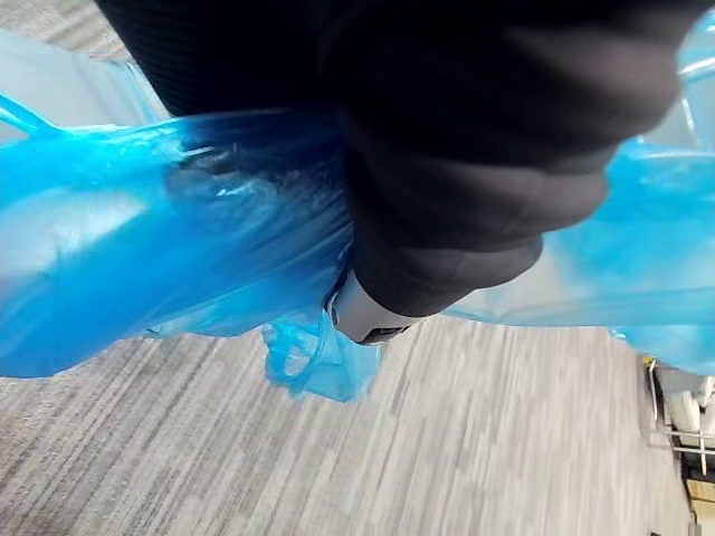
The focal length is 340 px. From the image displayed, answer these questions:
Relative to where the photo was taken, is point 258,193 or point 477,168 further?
point 258,193

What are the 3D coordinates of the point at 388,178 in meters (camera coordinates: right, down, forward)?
(0.005, -0.022, 0.073)

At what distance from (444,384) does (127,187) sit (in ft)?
3.636

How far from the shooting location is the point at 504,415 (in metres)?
1.330

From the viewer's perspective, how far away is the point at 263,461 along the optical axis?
2.224 ft

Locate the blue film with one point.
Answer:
(135, 257)

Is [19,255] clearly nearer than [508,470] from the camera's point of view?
Yes

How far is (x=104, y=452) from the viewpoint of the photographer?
51.8cm

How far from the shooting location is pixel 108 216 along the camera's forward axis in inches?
3.57

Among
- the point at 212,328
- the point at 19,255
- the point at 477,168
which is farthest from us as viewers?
the point at 212,328

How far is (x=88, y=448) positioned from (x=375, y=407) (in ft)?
1.931

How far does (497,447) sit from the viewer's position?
1.268m

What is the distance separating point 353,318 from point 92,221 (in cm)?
8.6

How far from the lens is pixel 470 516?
3.624ft

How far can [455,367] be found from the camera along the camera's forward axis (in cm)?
113.8

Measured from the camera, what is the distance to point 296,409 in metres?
0.737

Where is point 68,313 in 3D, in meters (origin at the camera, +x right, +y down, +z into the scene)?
(-0.086, 0.010, 0.098)

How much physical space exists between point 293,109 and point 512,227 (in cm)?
6.6
